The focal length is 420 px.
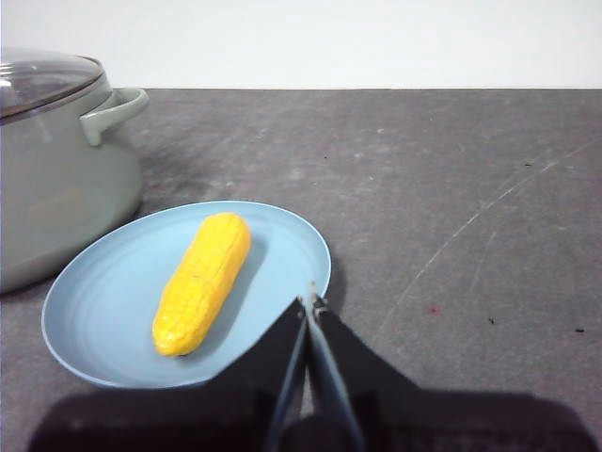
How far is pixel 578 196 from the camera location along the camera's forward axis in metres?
0.400

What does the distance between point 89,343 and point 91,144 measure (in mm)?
150

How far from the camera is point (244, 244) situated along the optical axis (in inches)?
12.99

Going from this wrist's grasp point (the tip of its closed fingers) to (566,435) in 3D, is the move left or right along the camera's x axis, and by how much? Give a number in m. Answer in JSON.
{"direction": "right", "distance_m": 0.033}

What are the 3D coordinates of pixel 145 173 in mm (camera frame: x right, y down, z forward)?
(-197, -61, 514)

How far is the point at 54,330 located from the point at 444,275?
0.271 m

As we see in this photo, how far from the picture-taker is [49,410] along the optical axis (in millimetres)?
245

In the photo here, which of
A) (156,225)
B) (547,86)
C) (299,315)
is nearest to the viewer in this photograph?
(299,315)

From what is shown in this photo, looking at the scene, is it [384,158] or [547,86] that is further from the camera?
[547,86]

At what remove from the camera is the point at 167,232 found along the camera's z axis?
1.230ft

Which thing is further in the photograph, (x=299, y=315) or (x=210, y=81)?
(x=210, y=81)

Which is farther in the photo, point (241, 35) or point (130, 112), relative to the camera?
point (241, 35)

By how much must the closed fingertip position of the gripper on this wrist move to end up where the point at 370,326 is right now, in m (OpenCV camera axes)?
(0.041, 0.042, 0.151)

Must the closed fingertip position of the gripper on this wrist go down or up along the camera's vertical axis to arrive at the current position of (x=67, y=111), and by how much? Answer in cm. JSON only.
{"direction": "up", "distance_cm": 10.8}

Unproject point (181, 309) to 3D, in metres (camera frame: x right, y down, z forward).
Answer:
(-0.078, 0.052, 0.260)

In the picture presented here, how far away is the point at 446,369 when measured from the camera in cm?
25.3

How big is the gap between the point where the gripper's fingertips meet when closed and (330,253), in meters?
0.223

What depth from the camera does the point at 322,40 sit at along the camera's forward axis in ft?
2.365

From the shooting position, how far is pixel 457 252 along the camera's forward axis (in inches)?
13.53

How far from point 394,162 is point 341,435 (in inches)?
17.17

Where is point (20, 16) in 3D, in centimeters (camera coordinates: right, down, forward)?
(-56.2, -40.6, 82.1)

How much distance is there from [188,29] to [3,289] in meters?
0.599

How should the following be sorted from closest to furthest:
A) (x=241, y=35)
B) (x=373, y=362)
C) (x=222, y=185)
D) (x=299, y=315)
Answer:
(x=373, y=362)
(x=299, y=315)
(x=222, y=185)
(x=241, y=35)

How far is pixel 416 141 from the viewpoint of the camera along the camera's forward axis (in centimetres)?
53.7

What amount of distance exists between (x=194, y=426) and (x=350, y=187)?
1.332 feet

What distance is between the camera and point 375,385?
0.262ft

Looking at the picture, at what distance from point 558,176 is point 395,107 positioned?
28.1cm
